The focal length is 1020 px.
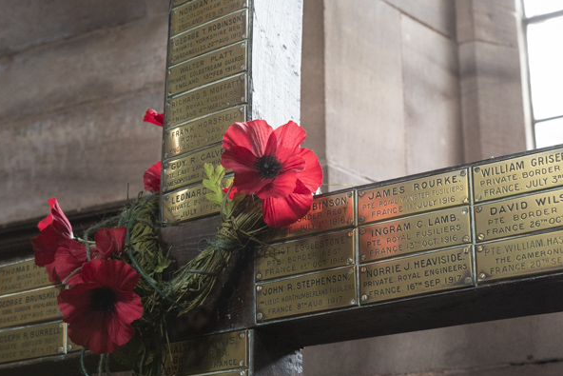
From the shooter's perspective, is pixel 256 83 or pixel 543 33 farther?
pixel 543 33

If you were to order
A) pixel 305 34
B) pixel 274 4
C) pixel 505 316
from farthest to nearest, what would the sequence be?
pixel 305 34 > pixel 274 4 > pixel 505 316

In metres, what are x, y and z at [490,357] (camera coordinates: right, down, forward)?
(0.56, 0.45, 2.73)

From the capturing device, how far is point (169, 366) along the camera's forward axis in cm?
199

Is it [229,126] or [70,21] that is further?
[70,21]

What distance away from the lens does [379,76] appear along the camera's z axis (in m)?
3.30

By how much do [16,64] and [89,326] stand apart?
2.07 meters

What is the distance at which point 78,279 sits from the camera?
1959 millimetres

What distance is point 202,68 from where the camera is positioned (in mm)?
2155

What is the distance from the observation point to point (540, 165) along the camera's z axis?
1.72 meters

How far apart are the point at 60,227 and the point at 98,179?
4.24 feet

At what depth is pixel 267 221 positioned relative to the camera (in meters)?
1.88

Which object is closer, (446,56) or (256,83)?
(256,83)

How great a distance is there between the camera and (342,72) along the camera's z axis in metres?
3.15

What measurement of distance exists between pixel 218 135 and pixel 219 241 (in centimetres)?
24

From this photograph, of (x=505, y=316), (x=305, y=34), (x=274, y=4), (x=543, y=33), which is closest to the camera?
(x=505, y=316)

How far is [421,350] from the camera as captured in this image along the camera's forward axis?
2828mm

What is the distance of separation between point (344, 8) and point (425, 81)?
46cm

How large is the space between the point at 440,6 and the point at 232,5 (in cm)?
174

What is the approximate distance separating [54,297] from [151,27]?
5.01 feet

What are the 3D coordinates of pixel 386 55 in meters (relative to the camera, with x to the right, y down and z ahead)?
(0.34, -0.43, 3.36)

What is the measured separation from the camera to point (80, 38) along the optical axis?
11.9ft

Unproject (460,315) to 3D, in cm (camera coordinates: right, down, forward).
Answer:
(32, 23, 182)
